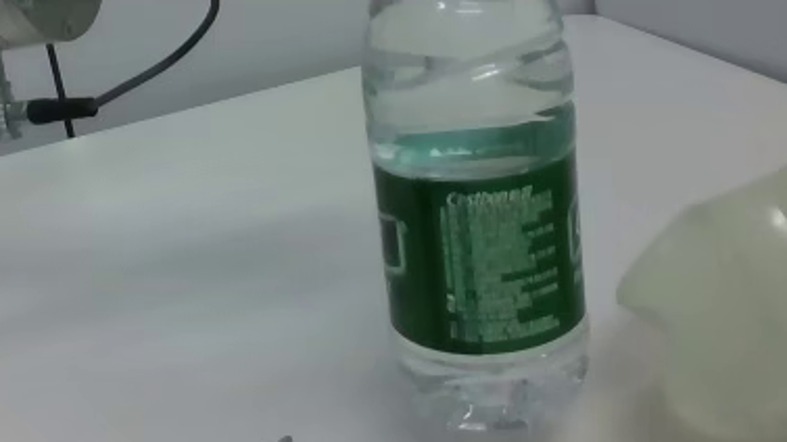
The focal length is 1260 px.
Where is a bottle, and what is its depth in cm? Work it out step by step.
Location: (466, 71)
Opposite edges: (377, 182), (575, 171)
Size in the image = sqrt((575 - 377)^2 + (182 - 171)^2) = 198 px
Actual size: about 5.6 cm
Depth = focal length * actual size / size in the image = 1260 * 5.6 / 198 = 35.6 cm
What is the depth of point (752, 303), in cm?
41.7
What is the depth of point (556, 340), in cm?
36.0
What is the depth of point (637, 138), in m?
0.64
